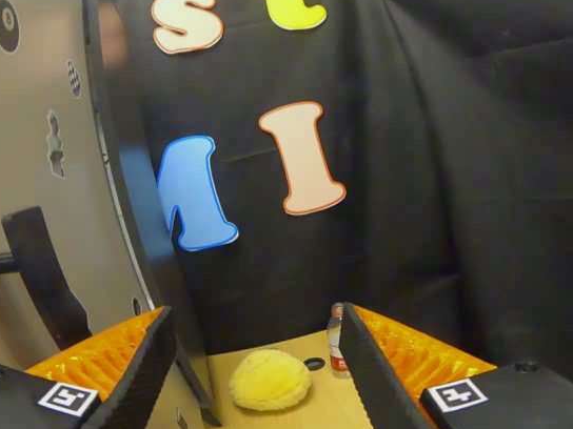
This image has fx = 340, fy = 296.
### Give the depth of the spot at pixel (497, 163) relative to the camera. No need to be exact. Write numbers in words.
Twenty-seven inches

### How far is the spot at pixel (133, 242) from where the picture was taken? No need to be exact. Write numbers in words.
Sixteen inches

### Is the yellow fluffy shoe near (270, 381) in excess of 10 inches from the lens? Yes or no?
Yes

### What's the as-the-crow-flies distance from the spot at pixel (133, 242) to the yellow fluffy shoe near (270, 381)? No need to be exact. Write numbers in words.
Fifteen inches

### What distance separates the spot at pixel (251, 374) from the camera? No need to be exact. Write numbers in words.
Twenty-three inches

